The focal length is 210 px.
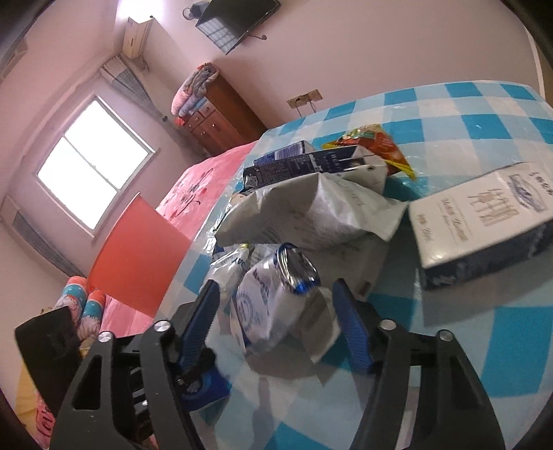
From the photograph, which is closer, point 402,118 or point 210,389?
point 210,389

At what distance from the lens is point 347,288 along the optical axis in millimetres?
101

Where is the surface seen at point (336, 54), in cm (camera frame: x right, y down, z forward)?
(37.2, -111.6, 98.0)

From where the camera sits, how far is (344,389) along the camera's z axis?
10.2 centimetres

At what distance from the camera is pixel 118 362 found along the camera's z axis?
0.185 feet

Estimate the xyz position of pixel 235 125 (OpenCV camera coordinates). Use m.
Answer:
(-0.413, -0.998, 1.853)

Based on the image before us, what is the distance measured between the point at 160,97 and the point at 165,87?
0.599 ft

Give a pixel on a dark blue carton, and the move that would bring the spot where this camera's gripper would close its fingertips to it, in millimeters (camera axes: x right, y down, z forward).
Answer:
(304, 162), offset (20, -92, 41)

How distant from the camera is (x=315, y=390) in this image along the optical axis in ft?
0.37

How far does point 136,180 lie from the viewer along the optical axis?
226.6 cm

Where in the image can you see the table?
(484, 346)

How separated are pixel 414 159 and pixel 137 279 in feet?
1.33

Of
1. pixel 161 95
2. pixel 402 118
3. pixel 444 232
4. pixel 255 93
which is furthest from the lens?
pixel 161 95

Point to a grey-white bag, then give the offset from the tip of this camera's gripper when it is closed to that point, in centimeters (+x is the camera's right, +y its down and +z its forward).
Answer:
[311,214], offset (1.7, -4.5, -1.1)

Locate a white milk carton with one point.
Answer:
(484,221)

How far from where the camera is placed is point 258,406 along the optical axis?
122 millimetres

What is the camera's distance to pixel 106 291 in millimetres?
263

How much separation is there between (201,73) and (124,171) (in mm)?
1681

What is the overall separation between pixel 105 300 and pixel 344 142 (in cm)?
204.5

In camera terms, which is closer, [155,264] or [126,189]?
[155,264]

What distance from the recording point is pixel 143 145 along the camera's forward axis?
2.28 m
